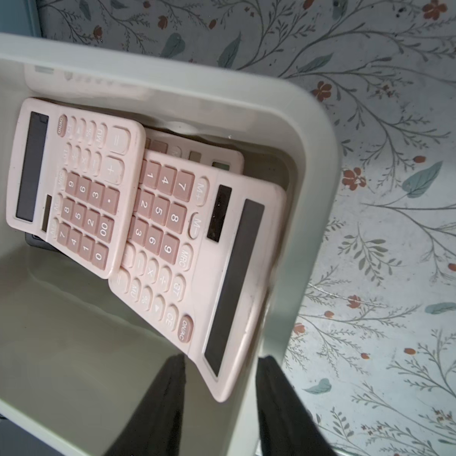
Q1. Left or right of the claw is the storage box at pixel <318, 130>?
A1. right

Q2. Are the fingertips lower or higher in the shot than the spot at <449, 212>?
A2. lower

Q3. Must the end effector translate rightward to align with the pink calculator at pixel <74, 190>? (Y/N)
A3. N

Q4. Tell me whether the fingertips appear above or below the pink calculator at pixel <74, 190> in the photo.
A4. below

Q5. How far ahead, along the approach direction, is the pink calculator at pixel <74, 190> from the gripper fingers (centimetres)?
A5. 14.0 cm

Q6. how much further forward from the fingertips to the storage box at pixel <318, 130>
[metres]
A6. 0.038 m

